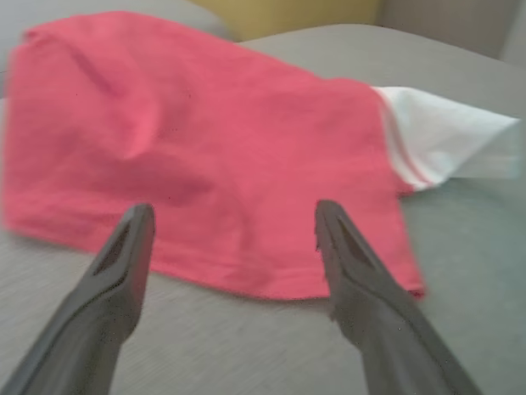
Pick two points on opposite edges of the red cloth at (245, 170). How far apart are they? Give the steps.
Physical span ≈ 24.0 cm
Edges: (6, 102), (400, 214)
Apparent span = √((400 − 6)² + (214 − 102)²) = 410 px
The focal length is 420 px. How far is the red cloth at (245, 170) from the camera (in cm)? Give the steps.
Distance = focal length × physical span / apparent span = 420 × 24.0 / 410 = 24.6 cm
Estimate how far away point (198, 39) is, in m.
0.313
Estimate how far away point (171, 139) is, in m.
0.239
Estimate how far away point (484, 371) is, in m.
0.211
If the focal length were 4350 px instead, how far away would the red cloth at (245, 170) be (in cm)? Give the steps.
Distance = focal length × physical span / apparent span = 4350 × 24.0 / 410 = 254.6 cm
